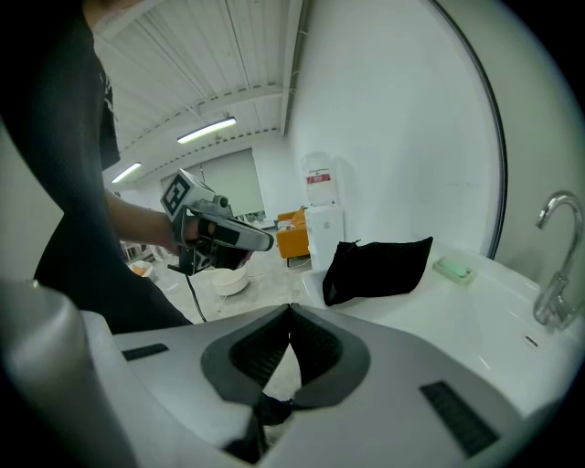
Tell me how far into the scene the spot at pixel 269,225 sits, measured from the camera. 397cm
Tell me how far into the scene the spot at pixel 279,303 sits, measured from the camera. 128cm
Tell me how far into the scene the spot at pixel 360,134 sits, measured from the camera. 68cm
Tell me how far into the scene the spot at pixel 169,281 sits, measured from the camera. 196cm
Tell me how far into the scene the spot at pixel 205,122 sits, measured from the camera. 202cm
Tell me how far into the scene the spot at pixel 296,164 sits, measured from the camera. 277cm
